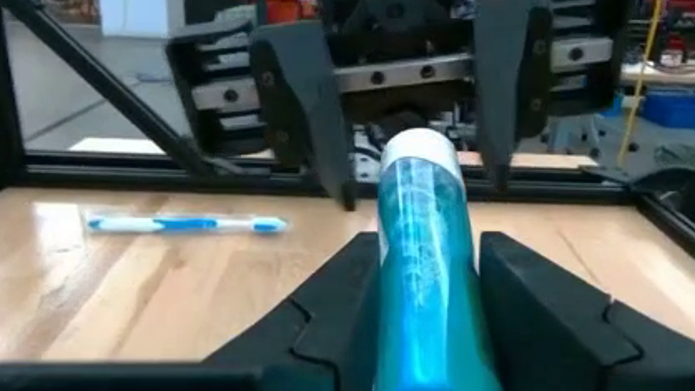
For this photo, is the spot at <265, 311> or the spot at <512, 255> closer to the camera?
The spot at <512, 255>
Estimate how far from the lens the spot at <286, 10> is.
2.542 meters
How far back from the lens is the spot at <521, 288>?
0.081 meters
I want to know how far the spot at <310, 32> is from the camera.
0.191 meters
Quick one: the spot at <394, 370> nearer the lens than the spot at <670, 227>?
Yes
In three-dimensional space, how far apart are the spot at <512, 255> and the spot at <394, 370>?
0.028 meters
